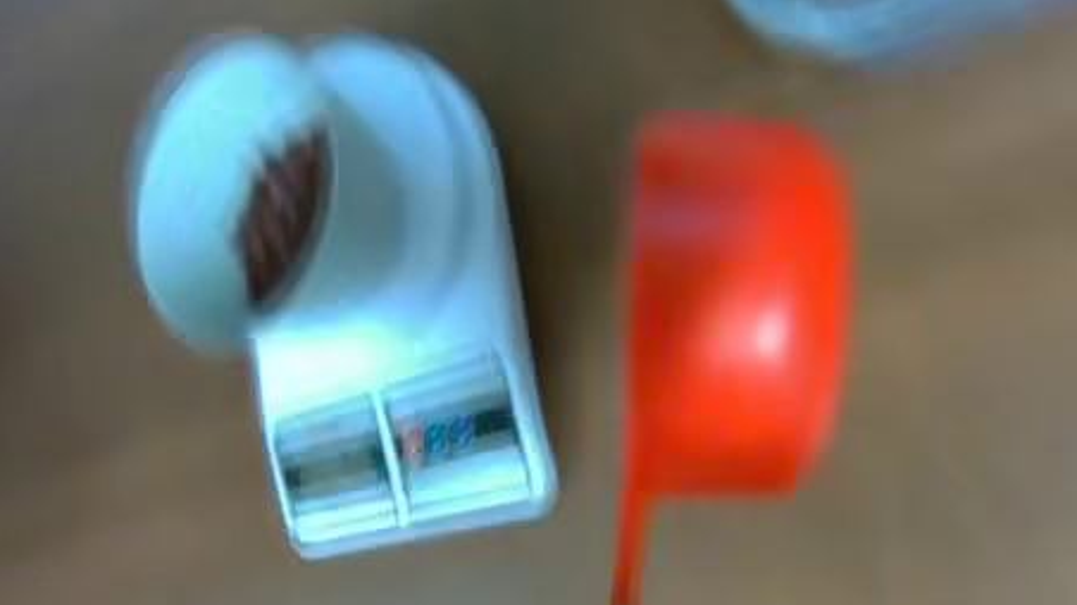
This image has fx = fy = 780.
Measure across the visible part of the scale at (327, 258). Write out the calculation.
Actual size ≈ 14.6 cm
Opposite edges: (162, 318), (513, 252)
Size in the image = √((513 − 162)² + (318 − 252)²) = 357 px
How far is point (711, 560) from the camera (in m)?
0.299
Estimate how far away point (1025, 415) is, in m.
0.253
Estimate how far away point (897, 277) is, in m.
0.273
